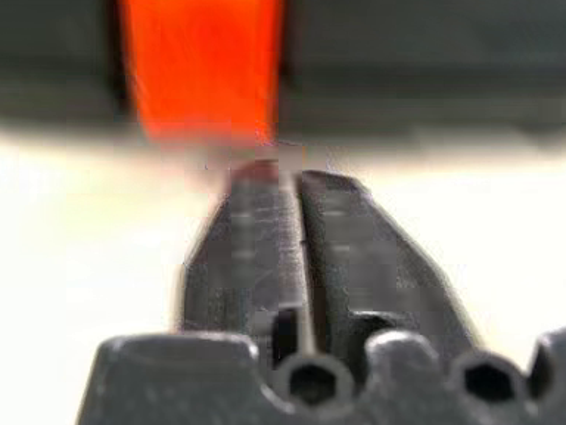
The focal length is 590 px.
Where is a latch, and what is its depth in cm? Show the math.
Pixel: (196, 37)
Edges: (123, 41), (278, 45)
Size in pixels = sqrt((278 - 123)^2 + (45 - 41)^2) = 155 px
Actual size: about 3.0 cm
Distance = focal length * actual size / size in pixels = 590 * 3.0 / 155 = 11.4 cm
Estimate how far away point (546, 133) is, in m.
0.149
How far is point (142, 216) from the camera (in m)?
0.135
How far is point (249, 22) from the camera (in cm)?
10.7
